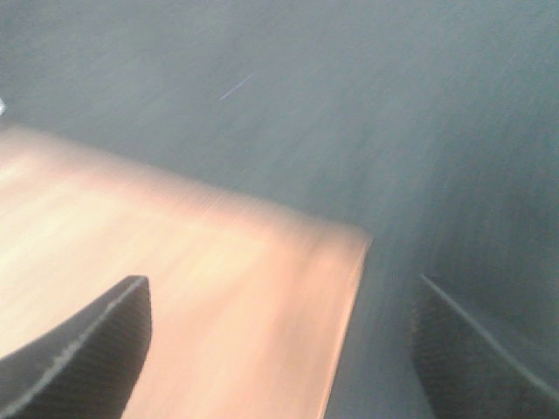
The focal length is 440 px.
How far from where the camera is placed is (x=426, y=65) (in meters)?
0.293

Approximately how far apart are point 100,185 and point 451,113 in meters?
0.225

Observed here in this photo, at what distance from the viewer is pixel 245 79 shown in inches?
11.61

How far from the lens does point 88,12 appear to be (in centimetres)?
31.7

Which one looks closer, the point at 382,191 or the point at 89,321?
the point at 89,321

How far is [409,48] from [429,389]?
0.247 meters

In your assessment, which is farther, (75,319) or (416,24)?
(416,24)

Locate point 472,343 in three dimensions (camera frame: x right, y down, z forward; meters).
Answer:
(0.038, 0.030, 0.087)

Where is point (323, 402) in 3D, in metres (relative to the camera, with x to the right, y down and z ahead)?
(0.023, 0.108, 0.229)

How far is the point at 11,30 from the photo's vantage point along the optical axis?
0.315 meters

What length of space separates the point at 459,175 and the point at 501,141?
0.117ft

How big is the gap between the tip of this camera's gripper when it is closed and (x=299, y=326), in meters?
0.127

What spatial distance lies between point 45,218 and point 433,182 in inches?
9.22

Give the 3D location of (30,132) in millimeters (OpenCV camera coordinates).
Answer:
(-161, -40, 284)

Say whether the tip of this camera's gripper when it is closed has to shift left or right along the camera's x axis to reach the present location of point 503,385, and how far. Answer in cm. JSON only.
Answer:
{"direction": "right", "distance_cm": 3.8}

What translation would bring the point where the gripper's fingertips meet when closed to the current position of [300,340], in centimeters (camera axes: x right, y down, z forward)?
(1.1, 4.8, 11.7)

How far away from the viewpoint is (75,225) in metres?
0.263

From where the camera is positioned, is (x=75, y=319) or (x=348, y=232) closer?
(x=75, y=319)

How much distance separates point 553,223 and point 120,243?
0.822 ft

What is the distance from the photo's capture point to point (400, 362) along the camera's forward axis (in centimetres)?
23.4

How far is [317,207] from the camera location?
26.1 cm

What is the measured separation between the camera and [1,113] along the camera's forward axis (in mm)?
290

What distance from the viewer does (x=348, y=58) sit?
29.8cm

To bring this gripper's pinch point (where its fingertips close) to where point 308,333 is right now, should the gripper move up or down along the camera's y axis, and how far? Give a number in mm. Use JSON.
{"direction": "down", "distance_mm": 44}

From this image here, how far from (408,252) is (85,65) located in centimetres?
24.5
